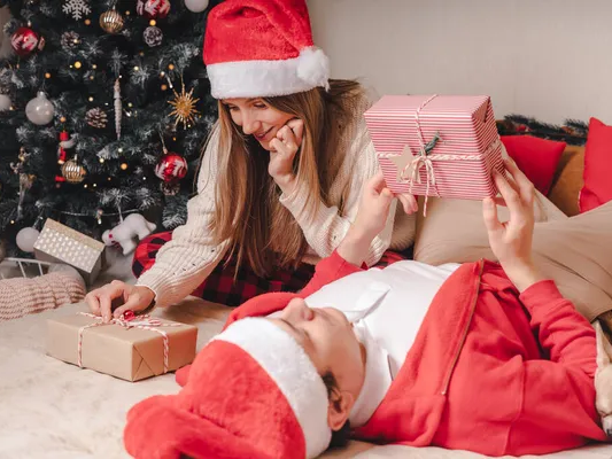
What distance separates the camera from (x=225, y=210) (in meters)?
2.03

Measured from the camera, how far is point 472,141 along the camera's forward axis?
1.33 m

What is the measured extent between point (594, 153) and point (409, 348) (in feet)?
4.23

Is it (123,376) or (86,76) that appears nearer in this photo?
(123,376)

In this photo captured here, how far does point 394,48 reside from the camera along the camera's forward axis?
3.00 m

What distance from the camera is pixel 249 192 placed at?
2079 mm

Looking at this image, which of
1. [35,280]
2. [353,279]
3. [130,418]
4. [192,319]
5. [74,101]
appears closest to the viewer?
[130,418]

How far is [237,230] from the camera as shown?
2.08 metres

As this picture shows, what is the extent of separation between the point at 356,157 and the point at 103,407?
99 centimetres

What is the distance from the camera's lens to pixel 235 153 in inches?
79.7

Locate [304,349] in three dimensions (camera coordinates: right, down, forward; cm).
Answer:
(0, 16, 106)

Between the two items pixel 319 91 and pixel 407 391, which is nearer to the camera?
pixel 407 391

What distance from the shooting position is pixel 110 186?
125 inches

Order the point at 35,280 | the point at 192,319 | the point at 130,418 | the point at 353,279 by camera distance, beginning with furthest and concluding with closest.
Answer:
1. the point at 35,280
2. the point at 192,319
3. the point at 353,279
4. the point at 130,418

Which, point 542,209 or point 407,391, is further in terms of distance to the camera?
point 542,209

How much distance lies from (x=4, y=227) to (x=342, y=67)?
1.52 m

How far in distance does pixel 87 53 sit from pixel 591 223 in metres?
2.00

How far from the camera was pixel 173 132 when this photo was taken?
3.00 meters

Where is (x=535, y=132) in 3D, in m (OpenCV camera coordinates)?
(0.76, -0.32, 2.54)

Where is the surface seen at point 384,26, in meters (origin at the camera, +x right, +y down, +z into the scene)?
(0.30, -0.79, 3.01)

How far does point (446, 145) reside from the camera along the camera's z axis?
1364 millimetres

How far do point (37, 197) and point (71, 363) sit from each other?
1.72 metres

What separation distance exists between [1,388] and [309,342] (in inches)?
28.1
